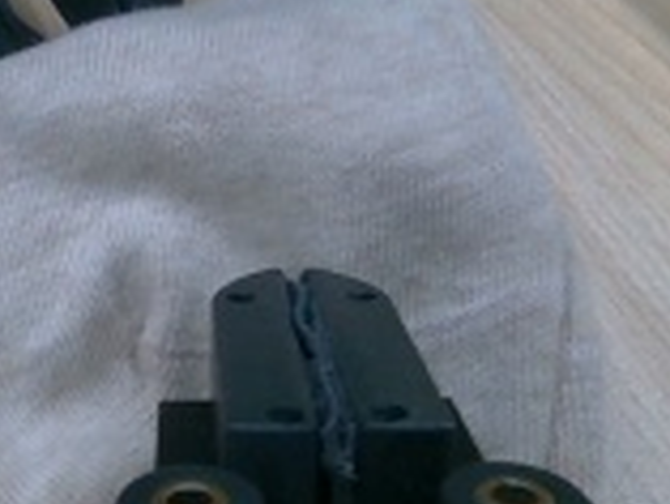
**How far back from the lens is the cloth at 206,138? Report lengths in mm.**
Close to 96 mm.

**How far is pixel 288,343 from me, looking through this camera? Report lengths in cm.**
Somewhere near 8.0 cm.

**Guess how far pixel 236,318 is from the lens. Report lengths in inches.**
Approximately 3.3 in.

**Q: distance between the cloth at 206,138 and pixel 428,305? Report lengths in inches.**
Around 1.1 in.

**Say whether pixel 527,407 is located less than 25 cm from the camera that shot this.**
Yes

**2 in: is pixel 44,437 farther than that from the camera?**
Yes

